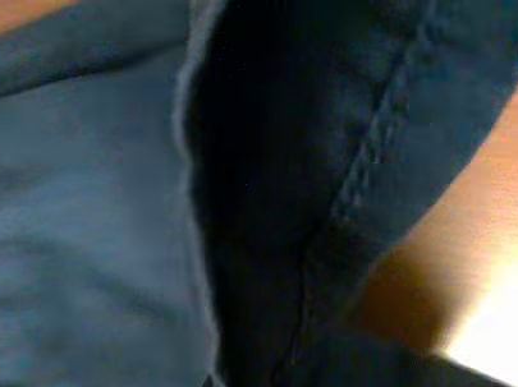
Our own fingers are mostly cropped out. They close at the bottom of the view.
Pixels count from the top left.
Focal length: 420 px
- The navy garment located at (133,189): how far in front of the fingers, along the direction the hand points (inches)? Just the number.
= 5.1
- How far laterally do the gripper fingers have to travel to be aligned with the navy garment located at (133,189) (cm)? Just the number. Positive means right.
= -5.6
